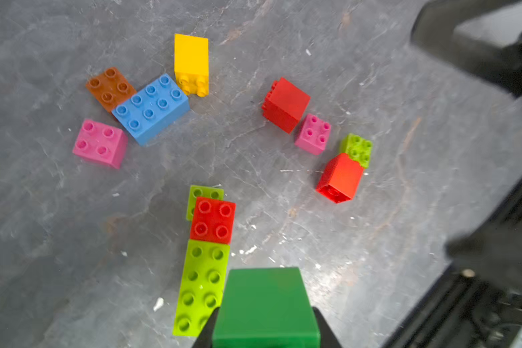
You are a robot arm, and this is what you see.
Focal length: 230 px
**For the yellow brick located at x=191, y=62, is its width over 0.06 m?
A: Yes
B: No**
B

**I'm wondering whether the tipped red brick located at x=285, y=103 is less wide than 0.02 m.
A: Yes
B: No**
B

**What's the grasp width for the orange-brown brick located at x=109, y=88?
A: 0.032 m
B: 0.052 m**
A

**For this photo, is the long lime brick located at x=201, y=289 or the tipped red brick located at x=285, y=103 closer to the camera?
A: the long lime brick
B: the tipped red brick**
A

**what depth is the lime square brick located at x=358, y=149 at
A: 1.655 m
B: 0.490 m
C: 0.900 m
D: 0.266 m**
D

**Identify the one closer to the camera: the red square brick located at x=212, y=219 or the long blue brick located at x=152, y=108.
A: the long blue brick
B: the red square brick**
B

